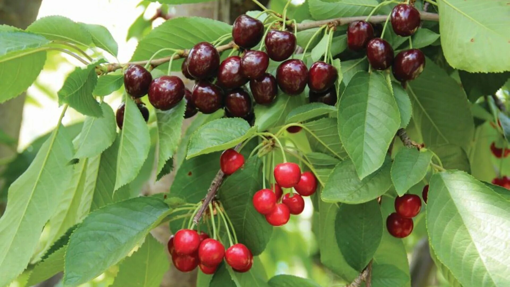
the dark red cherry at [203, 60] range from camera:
20.4 in
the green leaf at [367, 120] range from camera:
18.8 in
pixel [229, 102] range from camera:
20.7 in
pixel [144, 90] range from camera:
20.3 in
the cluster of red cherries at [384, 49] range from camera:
20.0 in
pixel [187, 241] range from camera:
19.5 in
